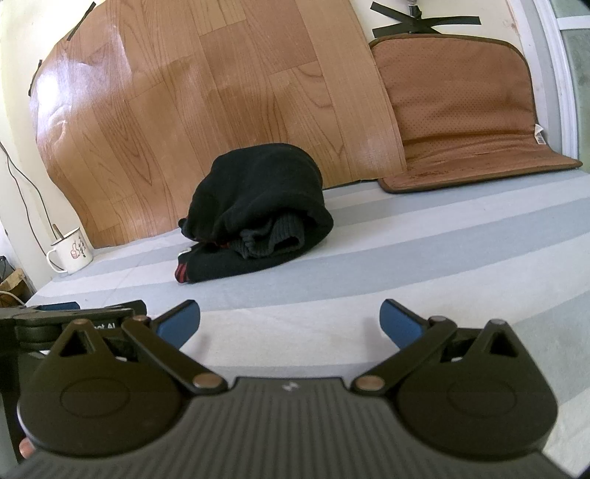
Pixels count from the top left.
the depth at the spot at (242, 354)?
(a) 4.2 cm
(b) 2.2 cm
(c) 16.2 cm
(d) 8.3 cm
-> (c) 16.2 cm
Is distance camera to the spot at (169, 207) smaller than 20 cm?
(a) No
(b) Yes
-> (a) No
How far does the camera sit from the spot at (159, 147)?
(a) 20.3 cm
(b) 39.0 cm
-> (b) 39.0 cm
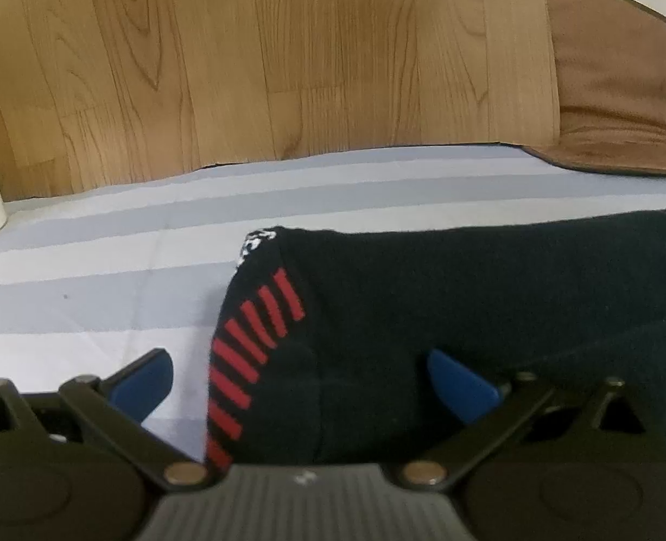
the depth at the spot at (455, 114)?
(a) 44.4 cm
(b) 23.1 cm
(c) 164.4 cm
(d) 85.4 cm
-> (a) 44.4 cm
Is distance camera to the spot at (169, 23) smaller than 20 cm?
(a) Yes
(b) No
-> (b) No
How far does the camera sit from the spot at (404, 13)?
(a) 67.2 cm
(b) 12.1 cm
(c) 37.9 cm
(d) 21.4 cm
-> (c) 37.9 cm
